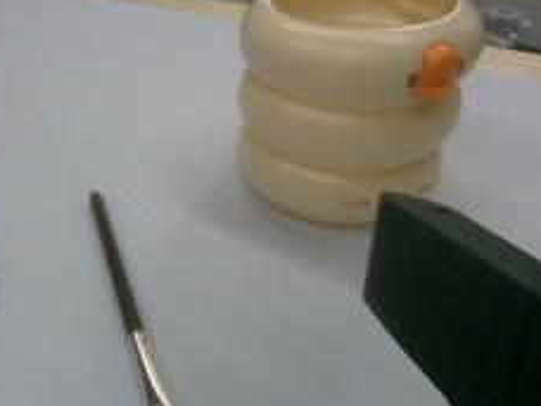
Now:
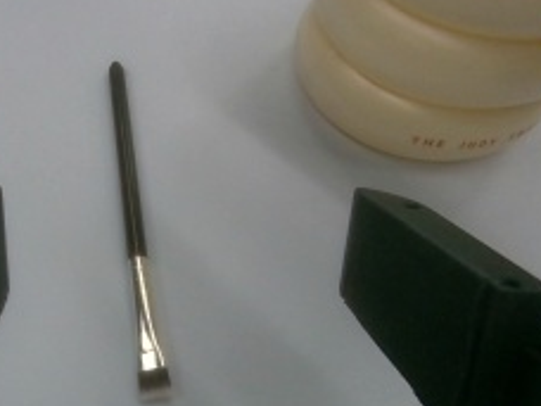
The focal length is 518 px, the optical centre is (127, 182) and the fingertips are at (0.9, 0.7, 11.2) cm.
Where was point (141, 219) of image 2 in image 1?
[134, 303]
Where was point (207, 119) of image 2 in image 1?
[179, 224]
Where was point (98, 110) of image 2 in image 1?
[84, 228]
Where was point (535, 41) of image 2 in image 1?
[401, 109]
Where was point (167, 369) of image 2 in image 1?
out of view
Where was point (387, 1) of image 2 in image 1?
[296, 102]
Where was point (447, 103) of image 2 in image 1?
[363, 169]
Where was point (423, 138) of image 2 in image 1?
[352, 201]
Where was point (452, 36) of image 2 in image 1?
[346, 116]
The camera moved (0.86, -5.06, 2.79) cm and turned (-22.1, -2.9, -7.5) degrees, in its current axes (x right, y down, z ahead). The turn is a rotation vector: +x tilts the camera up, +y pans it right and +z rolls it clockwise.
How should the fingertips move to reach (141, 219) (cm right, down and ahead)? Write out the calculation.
Same point in image 1: (134, 303)
Lens distortion: small
With the camera's turn undone = (134, 303) rotated by (22.1, 2.9, 7.5) degrees = (158, 103)
Shift in y = 103 - 219 = -116 px
Pixels from centre = 103 - 182 = -79 px
Depth = (focal length * move down - pixels from centre * move ahead) / shift = (518 * (-5.06) - (-79) * 2.79) / (-116) = (-2621.08 - (-220.41)) / (-116) = -2400.67 / (-116) = 20.7 cm
Right of the camera = (x - centre x) * depth / focal length = (141 - 127) * 20.7 / 518 = 0.6 cm
Down from the camera = (y - centre y) * depth / focal length = (219 - 182) * 20.7 / 518 = 1.5 cm
From the fingertips = (right, down, depth) - fingertips = (0.6, 1.5, 20.7) - (0.9, 0.7, 11.2) = (-0.3, 0.8, 9.5) cm
Between the fingers? no
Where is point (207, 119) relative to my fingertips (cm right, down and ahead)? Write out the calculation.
Same point in image 1: (179, 224)
Lens distortion: small
With the camera's turn undone = (179, 224) rotated by (22.1, 2.9, 7.5) degrees = (216, 28)
Shift in y = 28 - 119 = -91 px
Pixels from centre = 28 - 182 = -154 px
Depth = (focal length * move down - pixels from centre * move ahead) / shift = (518 * (-5.06) - (-154) * 2.79) / (-91) = (-2621.08 - (-429.66)) / (-91) = -2191.42 / (-91) = 24.1 cm
Right of the camera = (x - centre x) * depth / focal length = (207 - 127) * 24.1 / 518 = 3.7 cm
Down from the camera = (y - centre y) * depth / focal length = (119 - 182) * 24.1 / 518 = -2.9 cm
From the fingertips = (right, down, depth) - fingertips = (3.7, -2.9, 24.1) - (0.9, 0.7, 11.2) = (2.8, -3.6, 12.9) cm
Between the fingers? no
